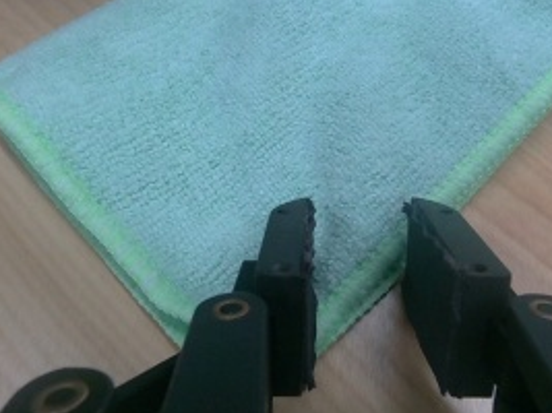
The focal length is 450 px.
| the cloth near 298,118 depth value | 0.114 m |
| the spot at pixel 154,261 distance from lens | 0.100 m |
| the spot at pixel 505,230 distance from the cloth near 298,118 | 0.060 m |
